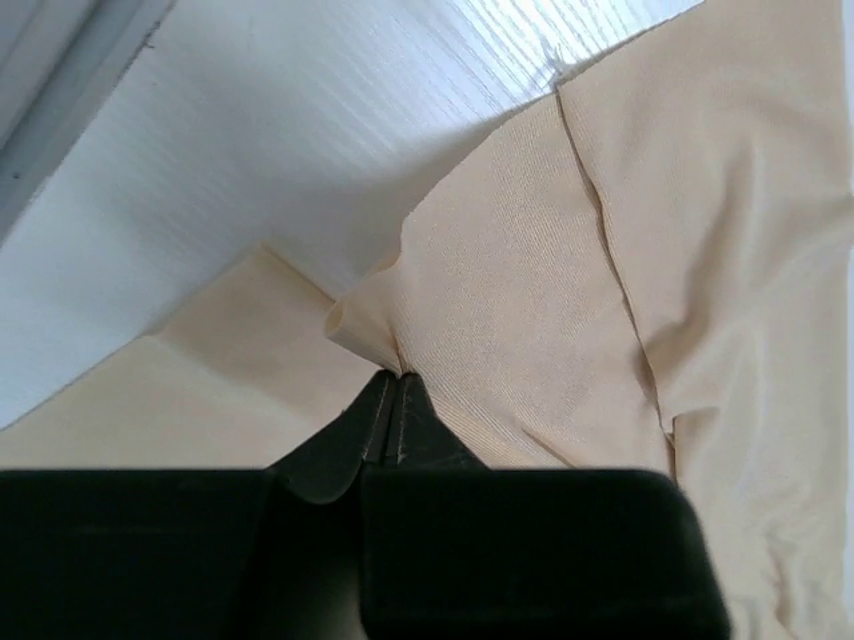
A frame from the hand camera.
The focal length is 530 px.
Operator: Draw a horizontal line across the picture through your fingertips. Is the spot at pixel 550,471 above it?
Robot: no
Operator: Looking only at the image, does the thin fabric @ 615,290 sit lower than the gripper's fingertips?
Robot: no
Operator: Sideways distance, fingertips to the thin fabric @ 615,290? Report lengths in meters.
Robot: right by 0.081 m
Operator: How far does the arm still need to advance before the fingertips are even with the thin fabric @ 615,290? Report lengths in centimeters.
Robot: 5.6 cm
